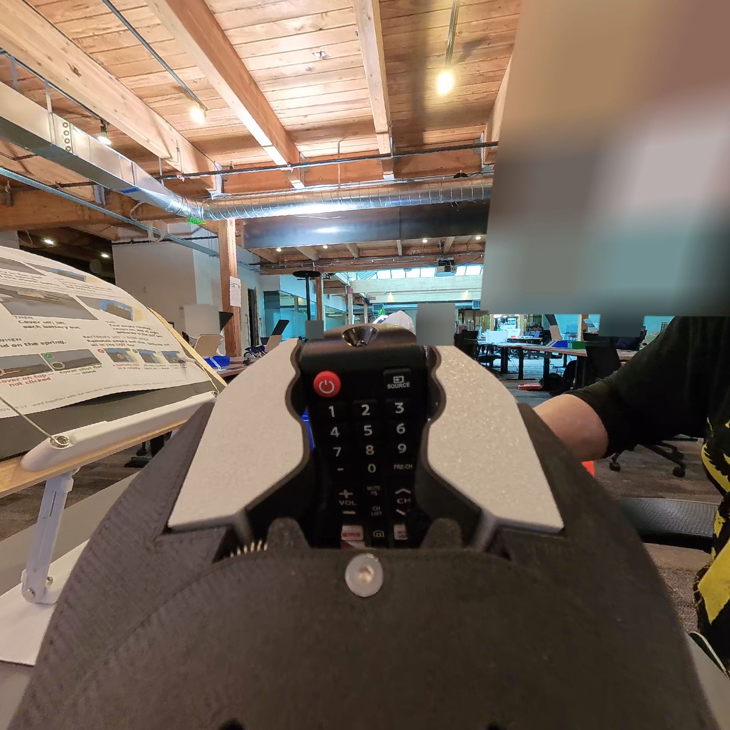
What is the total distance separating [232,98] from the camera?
8.699 ft

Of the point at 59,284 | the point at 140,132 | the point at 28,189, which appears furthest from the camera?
the point at 28,189

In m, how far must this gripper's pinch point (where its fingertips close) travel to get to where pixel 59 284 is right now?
0.47

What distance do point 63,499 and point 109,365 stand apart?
13.9 cm

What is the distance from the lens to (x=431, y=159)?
3.95 meters

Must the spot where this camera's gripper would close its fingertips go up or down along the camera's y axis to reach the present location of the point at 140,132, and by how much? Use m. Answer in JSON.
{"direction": "up", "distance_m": 2.354}

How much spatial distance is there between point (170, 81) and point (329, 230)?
223.4cm

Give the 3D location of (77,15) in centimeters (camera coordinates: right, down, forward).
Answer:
(-218.6, -265.4, 232.7)

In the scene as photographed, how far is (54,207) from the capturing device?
4.88 m

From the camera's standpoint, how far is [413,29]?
2457mm

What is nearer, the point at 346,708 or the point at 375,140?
the point at 346,708

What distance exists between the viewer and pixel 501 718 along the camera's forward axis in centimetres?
3.6

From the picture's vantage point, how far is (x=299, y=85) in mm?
2983

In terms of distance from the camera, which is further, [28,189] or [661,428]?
[28,189]

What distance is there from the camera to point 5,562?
35.9 centimetres

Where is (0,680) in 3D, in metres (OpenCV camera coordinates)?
(-0.279, 0.242, 0.235)

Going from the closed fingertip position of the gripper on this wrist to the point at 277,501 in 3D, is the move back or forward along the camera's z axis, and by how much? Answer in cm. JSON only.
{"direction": "back", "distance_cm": 7.6}

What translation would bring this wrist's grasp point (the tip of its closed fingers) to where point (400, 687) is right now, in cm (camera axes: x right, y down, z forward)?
(0.4, 5.1, -10.4)

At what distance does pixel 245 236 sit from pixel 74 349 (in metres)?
5.19

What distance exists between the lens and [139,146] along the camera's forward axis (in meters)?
3.82

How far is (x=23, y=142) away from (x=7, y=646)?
396.1cm

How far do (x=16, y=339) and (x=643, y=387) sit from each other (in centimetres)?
72.2

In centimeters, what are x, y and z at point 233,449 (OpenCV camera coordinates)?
(-3.2, 2.1, 7.5)

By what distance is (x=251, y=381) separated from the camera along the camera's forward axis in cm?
9.8

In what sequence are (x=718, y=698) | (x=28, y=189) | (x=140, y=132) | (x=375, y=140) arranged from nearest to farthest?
(x=718, y=698), (x=140, y=132), (x=375, y=140), (x=28, y=189)

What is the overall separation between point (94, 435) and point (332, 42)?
358.0 cm

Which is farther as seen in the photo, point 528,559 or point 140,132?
point 140,132
